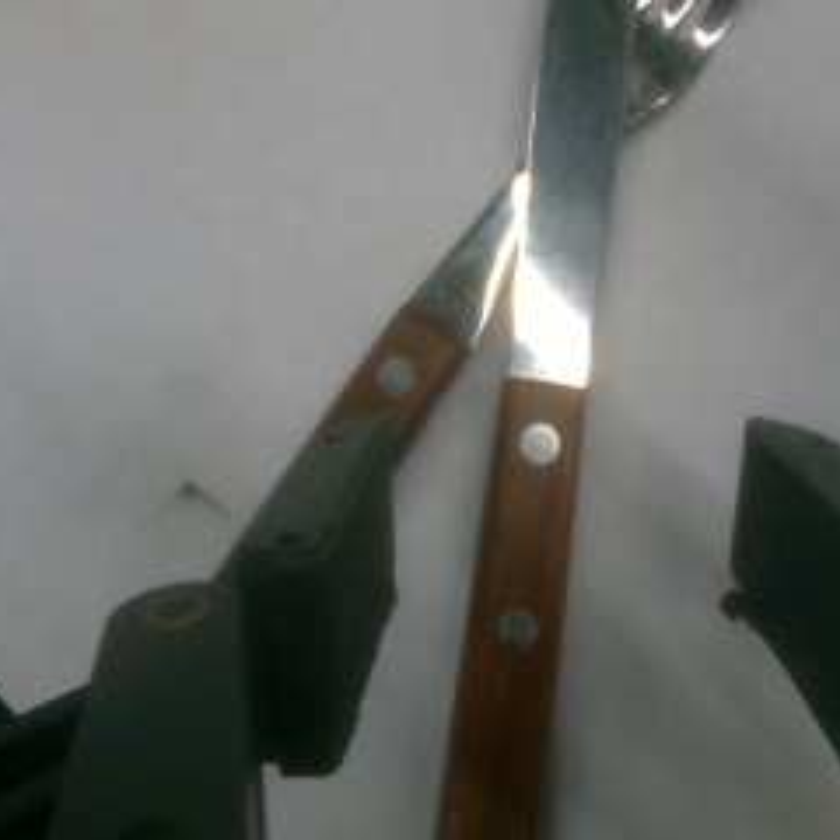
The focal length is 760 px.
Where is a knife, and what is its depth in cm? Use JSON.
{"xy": [516, 614], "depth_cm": 11.1}
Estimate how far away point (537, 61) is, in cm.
12.4
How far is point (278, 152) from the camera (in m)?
0.13
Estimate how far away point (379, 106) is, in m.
0.13
